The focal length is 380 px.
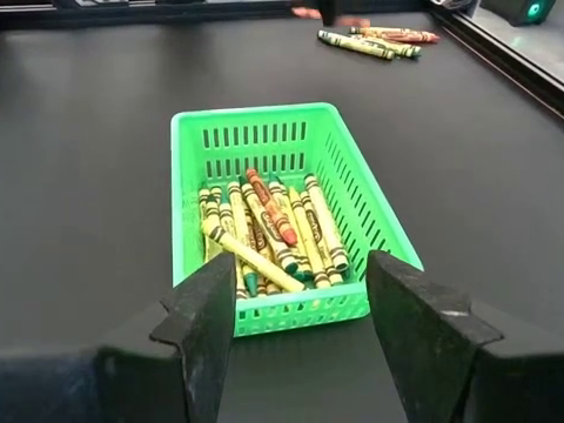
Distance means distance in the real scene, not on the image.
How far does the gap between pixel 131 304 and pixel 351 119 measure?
25.6 centimetres

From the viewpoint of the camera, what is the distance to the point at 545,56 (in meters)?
2.423

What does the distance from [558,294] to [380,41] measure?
353 mm

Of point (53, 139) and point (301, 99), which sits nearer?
point (53, 139)

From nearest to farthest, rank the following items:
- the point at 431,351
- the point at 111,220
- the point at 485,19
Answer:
the point at 431,351, the point at 111,220, the point at 485,19

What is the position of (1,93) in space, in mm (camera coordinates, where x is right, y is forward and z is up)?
(-280, 367, 118)

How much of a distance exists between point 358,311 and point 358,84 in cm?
28.4

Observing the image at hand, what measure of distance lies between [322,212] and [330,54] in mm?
280

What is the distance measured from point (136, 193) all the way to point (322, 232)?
14.2cm

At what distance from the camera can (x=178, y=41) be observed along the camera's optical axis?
18.36 inches

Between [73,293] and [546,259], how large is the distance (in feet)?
1.000

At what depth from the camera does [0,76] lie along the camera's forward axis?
38.8 cm

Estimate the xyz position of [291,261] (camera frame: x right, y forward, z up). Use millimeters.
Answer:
(5, 218, -28)

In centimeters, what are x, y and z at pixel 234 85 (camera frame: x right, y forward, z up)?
(-5.0, 39.9, 13.2)

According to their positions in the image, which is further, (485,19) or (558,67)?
(485,19)

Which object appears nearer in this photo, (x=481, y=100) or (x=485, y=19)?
(x=481, y=100)

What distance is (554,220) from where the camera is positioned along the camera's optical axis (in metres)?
0.288

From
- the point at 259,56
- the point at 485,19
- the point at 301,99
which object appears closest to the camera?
the point at 301,99

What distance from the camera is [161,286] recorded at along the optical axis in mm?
230

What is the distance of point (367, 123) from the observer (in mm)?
363

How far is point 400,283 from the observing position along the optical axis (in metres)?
0.083

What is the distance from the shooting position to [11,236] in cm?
24.7

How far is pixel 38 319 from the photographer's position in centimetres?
20.9
